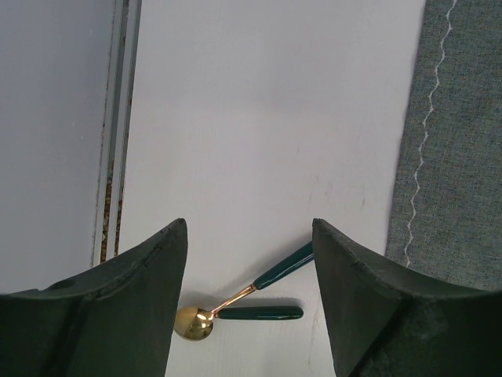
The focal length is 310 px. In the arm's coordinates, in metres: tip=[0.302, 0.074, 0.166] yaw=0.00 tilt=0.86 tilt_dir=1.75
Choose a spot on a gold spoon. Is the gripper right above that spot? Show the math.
Gold spoon: pixel (194, 321)
Going straight down, the gripper lands at: (283, 203)
Gap right in the image ≈ -0.092 m
Gap up in the image ≈ -0.123 m
Image right, in the arm's axes = (cos(yaw), sin(yaw)) = (cos(0.00), sin(0.00)) = (1.000, 0.000)
Image up, in the arm's axes = (-sin(yaw), cos(yaw)) = (0.000, 1.000)
Move = gap right × image right + gap up × image up = -0.092 × (1.000, 0.000) + (-0.123) × (0.000, 1.000) = (-0.092, -0.123) m
Goal = tip + move = (0.302, 0.074) + (-0.092, -0.123) = (0.210, -0.049) m
Distance to move = √((-0.092)² + (-0.123)²) = 0.154 m
Lined up (within 0.02 m)? 0.154 ≥ 0.02, so no
